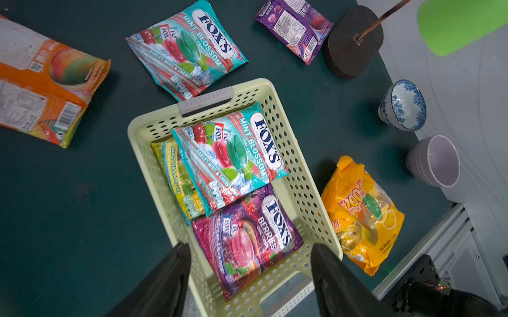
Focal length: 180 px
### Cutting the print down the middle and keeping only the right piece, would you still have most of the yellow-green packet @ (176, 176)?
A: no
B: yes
A

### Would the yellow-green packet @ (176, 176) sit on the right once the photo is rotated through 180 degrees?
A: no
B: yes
B

